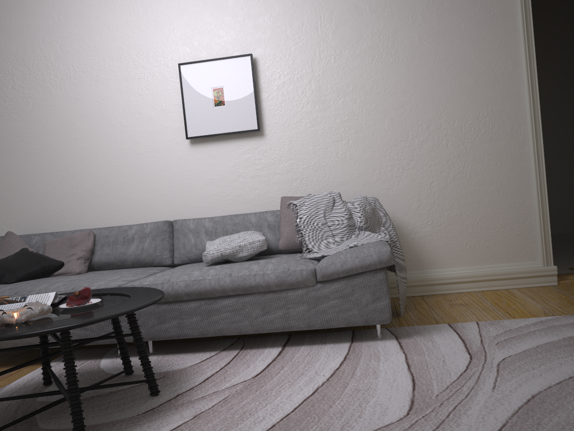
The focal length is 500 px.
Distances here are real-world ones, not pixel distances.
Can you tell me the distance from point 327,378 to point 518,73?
104 inches

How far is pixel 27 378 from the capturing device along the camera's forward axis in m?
2.60

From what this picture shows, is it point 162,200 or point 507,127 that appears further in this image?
point 162,200

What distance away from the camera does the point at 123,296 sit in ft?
7.60

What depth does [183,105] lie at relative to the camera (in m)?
3.78

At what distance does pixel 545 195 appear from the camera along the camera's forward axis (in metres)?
3.56

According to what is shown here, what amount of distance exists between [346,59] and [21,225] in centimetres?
292

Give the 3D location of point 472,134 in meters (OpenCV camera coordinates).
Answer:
(1.20, -0.59, 3.61)

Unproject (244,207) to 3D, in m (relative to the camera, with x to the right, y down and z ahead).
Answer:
(-0.48, -0.07, 3.83)

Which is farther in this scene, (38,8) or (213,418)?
(38,8)

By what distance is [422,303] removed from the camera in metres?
3.42

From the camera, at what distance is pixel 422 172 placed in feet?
12.0

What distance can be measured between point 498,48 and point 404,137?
2.95 ft

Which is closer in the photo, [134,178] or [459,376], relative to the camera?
[459,376]

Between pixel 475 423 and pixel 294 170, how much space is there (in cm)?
246

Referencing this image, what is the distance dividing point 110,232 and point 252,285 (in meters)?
1.52

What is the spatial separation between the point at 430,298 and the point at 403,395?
1.75 meters

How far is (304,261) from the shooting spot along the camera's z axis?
2.81 m

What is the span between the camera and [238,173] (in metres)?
3.82

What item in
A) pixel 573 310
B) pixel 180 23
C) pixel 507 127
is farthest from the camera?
pixel 180 23

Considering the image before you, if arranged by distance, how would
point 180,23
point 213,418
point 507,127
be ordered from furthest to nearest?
point 180,23 > point 507,127 > point 213,418

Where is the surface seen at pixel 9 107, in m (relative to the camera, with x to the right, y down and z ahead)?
(-2.41, -0.88, 4.02)

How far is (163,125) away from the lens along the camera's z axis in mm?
3875
